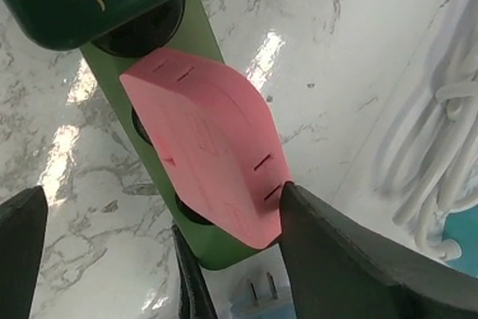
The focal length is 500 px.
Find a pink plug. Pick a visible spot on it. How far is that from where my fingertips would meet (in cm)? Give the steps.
Where the fingertips would meet: pixel (161, 199), depth ~ 14.9 cm
Pink plug: pixel (203, 140), depth ~ 15.3 cm
Ahead = object depth - fingertip depth = 15.3 - 14.9 = 0.4 cm
Right of the fingertips ~ 1.3 cm
Down from the fingertips ~ -1.7 cm
Distance = sqrt(ahead**2 + right**2 + down**2) = sqrt(0.4**2 + 1.3**2 + (-1.7)**2) = 2.2 cm
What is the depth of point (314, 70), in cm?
24.3
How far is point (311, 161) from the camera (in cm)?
27.0
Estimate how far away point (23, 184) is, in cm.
22.0
